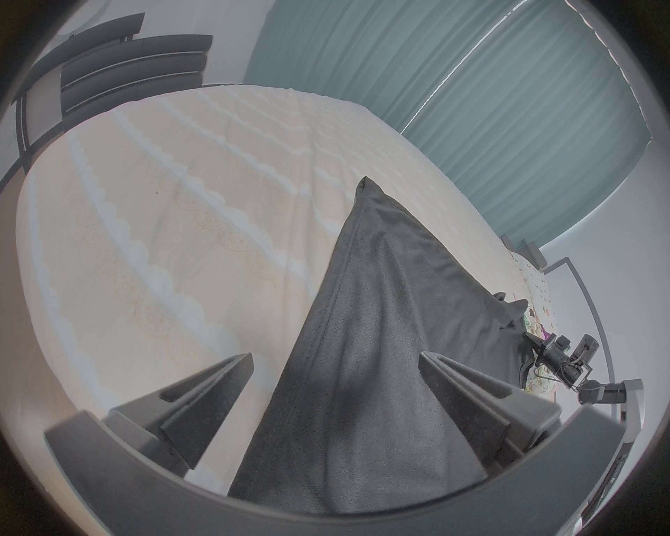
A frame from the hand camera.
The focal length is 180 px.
Is pixel (483, 275) nearer than 900 mm to the camera or not?
Yes.
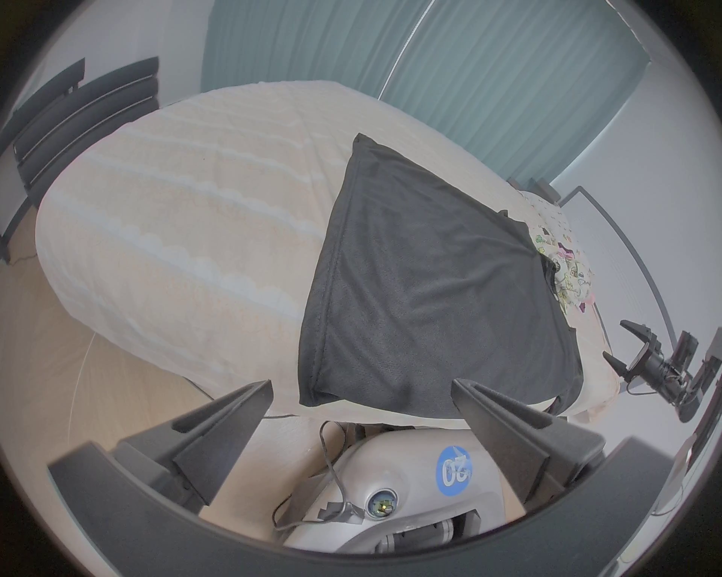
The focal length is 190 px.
Is pixel (333, 308) nearer than 260 mm to the camera or not?
Yes.
